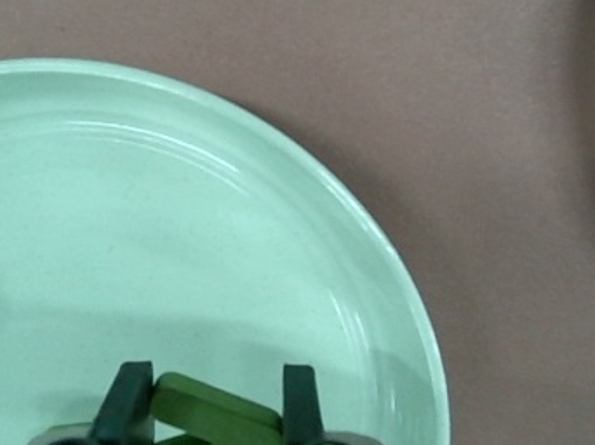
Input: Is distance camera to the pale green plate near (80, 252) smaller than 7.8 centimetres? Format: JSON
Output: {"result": false}
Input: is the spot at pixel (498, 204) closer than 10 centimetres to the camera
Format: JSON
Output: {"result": false}
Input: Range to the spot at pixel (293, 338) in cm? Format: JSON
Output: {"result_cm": 19.0}
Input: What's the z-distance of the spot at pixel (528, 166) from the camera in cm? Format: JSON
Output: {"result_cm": 18.4}
